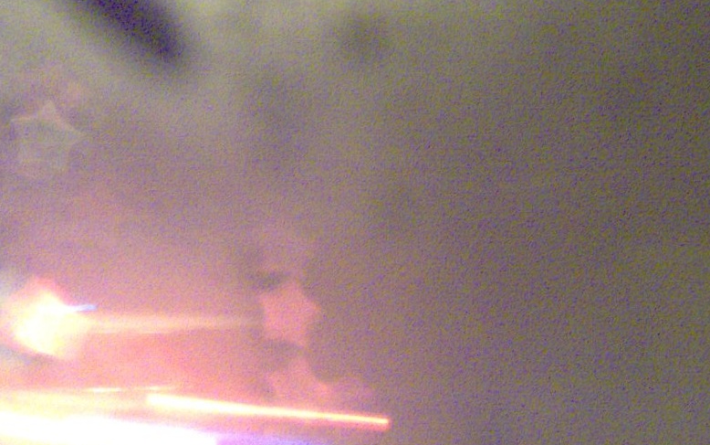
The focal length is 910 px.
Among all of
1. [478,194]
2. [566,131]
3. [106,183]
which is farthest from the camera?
[106,183]

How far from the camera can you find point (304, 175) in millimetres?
9061

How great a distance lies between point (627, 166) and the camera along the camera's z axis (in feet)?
23.0

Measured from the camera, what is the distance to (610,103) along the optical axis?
7052mm

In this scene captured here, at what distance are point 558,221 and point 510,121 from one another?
0.91m

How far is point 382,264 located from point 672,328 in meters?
2.74

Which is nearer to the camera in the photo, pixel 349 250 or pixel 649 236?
pixel 649 236

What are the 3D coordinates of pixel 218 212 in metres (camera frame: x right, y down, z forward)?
(-1.48, -0.10, 9.89)

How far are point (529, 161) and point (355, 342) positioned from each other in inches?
93.0

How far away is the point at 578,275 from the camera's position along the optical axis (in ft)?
23.7

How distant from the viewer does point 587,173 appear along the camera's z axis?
7216mm

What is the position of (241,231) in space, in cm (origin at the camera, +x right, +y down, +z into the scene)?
(-122, 10, 977)

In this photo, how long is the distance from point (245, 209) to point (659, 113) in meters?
4.50

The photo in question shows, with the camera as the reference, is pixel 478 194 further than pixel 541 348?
Yes

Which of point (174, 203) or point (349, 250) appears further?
point (174, 203)

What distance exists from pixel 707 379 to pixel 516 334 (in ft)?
5.18

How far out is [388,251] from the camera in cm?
846

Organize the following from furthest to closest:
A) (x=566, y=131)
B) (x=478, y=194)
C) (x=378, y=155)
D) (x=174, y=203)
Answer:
(x=174, y=203), (x=378, y=155), (x=478, y=194), (x=566, y=131)

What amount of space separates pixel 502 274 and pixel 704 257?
167 centimetres

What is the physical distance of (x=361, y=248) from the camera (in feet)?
28.4

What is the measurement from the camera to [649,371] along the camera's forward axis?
6748 mm

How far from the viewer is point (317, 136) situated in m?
8.99

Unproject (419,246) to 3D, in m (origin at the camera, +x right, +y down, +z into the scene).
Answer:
(0.59, 0.22, 8.27)
